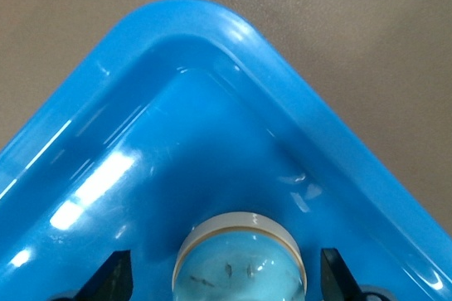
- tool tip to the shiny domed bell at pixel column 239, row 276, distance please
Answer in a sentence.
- Measured from the fingertips, the shiny domed bell at pixel column 239, row 276 is 0.038 m away.
